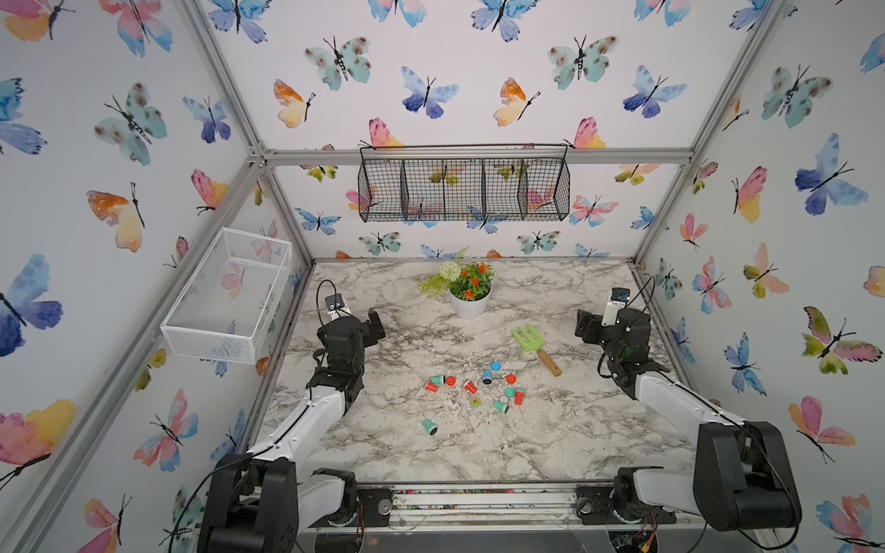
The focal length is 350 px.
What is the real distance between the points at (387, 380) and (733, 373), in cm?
87.1
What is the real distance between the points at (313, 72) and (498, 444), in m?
0.986
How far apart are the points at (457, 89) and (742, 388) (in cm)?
98.8
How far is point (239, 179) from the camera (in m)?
0.881
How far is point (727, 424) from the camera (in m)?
0.460
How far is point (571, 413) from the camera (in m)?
0.890
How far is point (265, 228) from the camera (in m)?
1.025
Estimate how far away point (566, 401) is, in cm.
91.1
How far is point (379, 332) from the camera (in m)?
0.813
